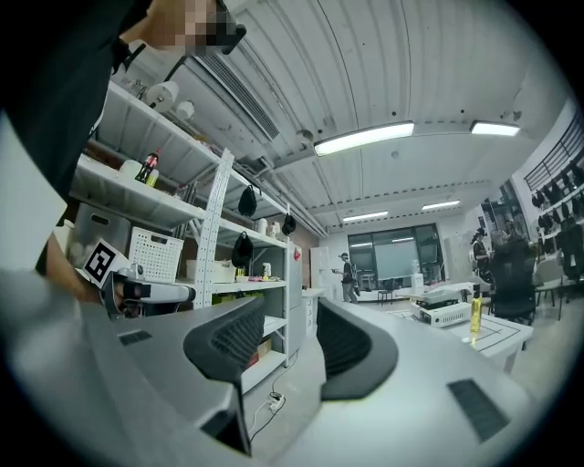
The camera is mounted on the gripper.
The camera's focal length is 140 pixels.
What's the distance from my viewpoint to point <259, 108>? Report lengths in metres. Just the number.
1.177
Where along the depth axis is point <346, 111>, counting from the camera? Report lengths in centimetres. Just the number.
132.7
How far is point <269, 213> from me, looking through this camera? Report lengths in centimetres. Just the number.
182.7
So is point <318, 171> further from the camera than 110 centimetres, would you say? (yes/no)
Yes
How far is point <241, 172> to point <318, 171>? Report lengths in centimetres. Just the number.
146.0
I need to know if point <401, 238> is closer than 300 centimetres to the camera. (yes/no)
No
